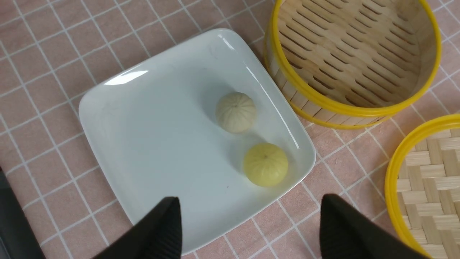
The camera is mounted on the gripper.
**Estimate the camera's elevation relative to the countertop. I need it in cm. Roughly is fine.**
Approx. 41 centimetres.

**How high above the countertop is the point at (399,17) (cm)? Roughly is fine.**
Approx. 3 centimetres.

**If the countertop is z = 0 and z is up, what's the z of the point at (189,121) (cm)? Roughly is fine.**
Approx. 0 centimetres.

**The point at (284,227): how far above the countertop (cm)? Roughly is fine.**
Approx. 0 centimetres.

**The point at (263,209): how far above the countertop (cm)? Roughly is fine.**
Approx. 2 centimetres.

